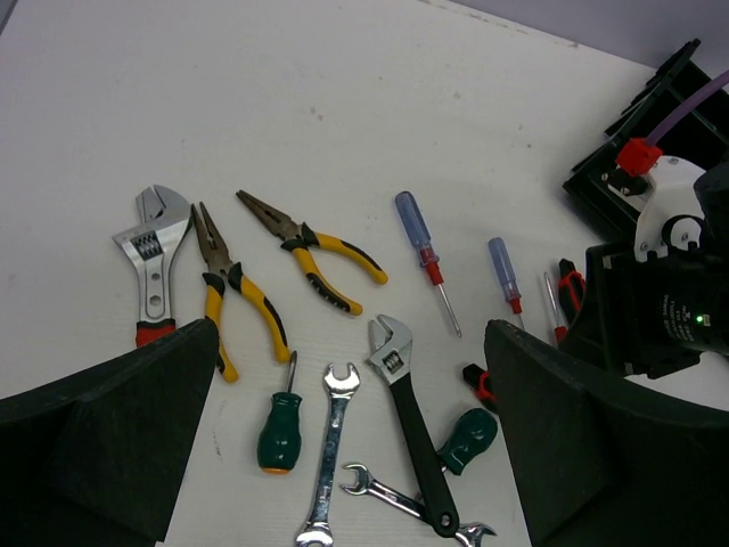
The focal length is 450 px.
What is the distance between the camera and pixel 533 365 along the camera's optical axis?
10.7cm

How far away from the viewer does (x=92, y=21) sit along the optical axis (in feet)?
1.437

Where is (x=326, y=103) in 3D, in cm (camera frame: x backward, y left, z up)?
(-48.1, 4.5, 19.1)

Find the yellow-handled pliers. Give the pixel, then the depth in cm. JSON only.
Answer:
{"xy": [308, 263], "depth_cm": 40.4}

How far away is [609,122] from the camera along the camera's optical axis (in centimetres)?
59.6

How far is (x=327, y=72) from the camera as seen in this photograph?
0.495 metres

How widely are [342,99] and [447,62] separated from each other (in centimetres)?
15.9

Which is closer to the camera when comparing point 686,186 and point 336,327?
point 686,186

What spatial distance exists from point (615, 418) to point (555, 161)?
53.8cm

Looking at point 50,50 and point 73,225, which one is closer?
point 73,225

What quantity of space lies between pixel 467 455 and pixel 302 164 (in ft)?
1.028

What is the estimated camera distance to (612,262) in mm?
310

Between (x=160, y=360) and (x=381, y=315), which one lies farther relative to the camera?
(x=381, y=315)

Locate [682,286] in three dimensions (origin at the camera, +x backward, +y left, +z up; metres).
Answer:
(-0.278, -0.199, -0.005)

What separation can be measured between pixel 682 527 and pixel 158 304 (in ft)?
1.213

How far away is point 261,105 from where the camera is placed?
458 millimetres

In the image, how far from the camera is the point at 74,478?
3.06 inches

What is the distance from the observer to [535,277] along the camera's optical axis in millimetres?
482
